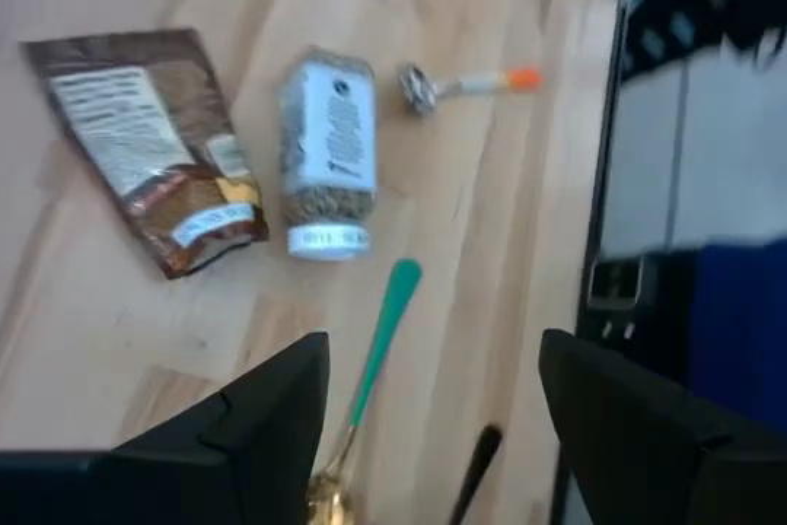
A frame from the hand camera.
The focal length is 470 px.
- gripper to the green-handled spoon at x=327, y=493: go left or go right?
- Left
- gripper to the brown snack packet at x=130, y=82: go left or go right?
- Left
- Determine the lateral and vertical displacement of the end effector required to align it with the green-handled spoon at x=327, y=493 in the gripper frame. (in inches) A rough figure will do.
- Left by 2 inches, down by 6 inches
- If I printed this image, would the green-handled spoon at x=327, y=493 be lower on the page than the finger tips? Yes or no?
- Yes
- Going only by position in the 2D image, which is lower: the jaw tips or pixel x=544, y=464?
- Pixel x=544, y=464
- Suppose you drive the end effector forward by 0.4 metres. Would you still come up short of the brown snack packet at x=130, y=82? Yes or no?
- No
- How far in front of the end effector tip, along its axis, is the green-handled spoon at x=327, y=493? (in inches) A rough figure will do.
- Roughly 4 inches
